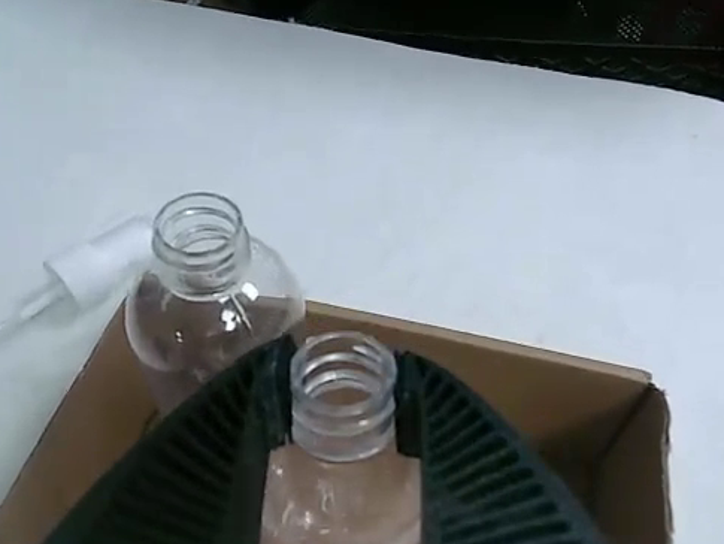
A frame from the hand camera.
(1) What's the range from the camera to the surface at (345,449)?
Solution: 12.4 cm.
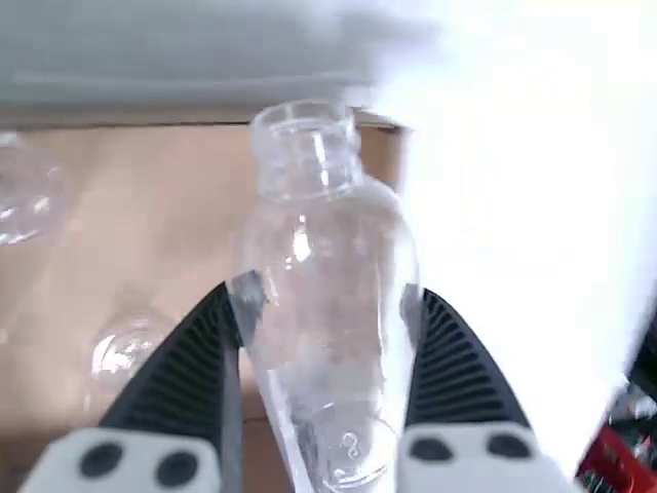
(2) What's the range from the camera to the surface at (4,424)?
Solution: 19.3 cm.
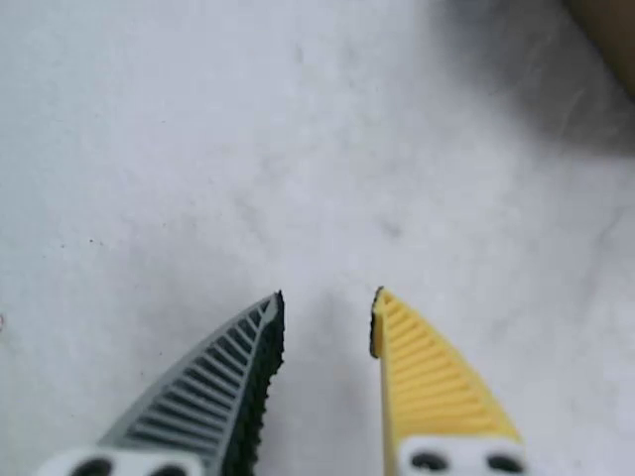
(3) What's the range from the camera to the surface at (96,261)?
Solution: 24.0 cm.
